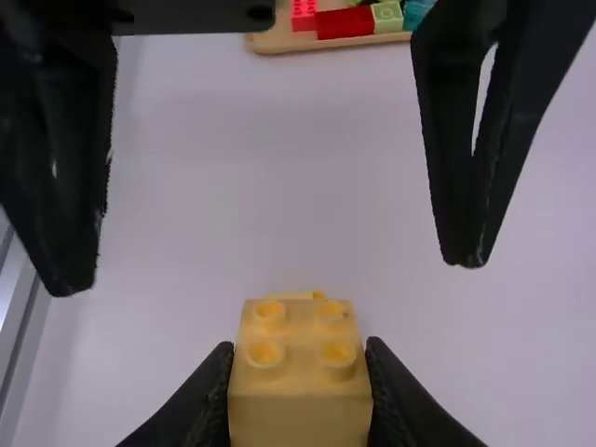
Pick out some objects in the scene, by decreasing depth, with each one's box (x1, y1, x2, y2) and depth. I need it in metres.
red toy block: [316, 6, 375, 40]; 0.397 m
green toy block: [371, 1, 403, 34]; 0.394 m

